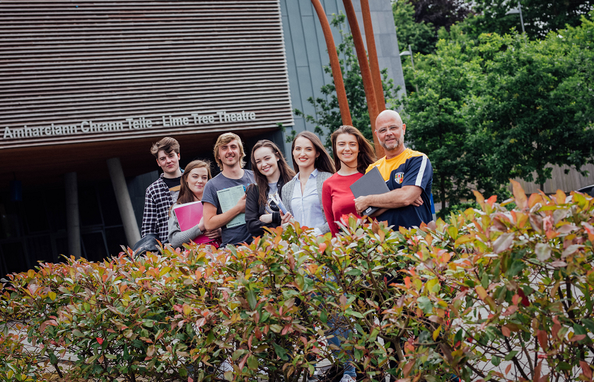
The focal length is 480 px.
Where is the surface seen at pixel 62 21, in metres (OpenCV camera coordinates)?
(-5.68, -4.10, 11.59)

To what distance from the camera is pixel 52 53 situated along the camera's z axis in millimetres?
11422

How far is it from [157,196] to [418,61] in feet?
79.1

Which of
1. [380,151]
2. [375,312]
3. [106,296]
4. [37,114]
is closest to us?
[375,312]

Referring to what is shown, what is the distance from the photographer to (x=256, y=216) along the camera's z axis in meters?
4.06

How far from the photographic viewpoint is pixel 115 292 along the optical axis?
2.72 meters

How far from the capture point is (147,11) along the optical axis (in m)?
12.3

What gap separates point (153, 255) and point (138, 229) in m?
13.7

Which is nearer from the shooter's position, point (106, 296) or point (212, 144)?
point (106, 296)

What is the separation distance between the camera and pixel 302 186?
4082mm

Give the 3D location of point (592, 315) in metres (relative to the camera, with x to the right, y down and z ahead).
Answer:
(1.04, 0.44, 1.69)

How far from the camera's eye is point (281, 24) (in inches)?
529

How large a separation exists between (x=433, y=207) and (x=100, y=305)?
2.60m

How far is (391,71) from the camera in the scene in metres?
16.7

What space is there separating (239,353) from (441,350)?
833 mm

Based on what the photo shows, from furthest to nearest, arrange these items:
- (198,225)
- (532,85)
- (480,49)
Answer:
(480,49) → (532,85) → (198,225)

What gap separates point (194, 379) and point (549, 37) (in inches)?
788

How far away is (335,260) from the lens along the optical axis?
83.7 inches

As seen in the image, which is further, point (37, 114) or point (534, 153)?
point (534, 153)

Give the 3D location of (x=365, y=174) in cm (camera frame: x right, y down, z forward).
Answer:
(49, -12, 344)

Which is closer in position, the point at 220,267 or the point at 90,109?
the point at 220,267

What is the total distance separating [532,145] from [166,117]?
1126 cm

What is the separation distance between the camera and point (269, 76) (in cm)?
1312
